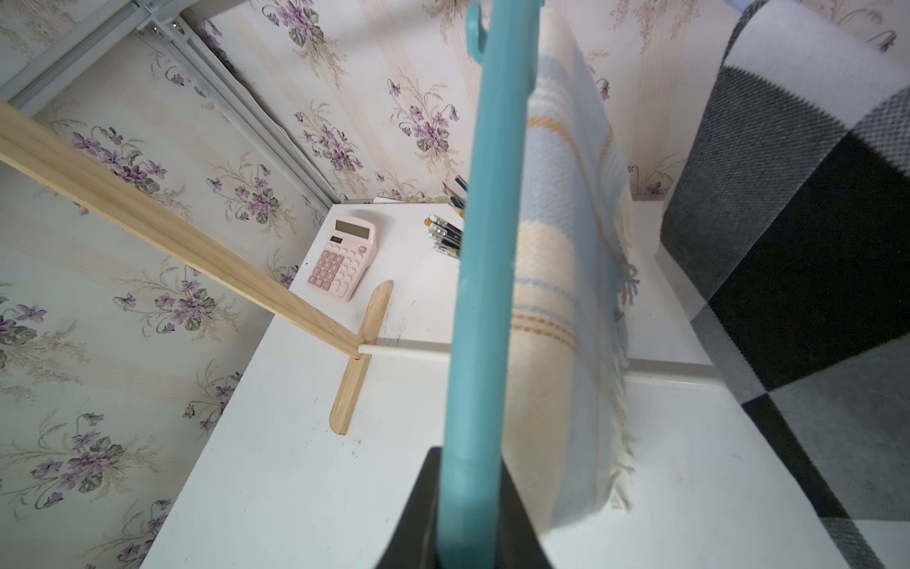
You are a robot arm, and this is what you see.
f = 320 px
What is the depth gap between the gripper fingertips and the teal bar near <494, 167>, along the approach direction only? 0.6 inches
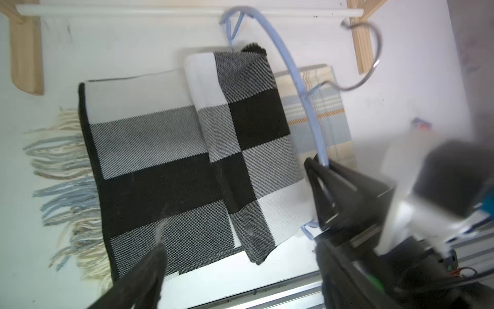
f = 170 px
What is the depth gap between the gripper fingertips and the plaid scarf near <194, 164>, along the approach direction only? 7.0 inches
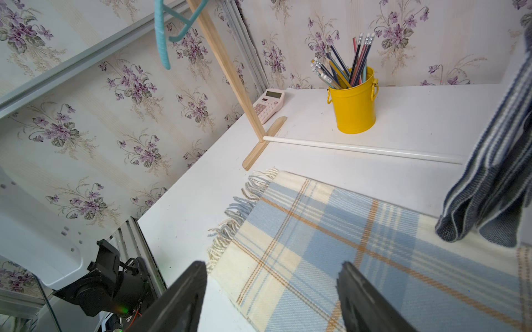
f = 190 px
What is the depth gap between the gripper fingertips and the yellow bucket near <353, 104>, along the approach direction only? 14.3 inches
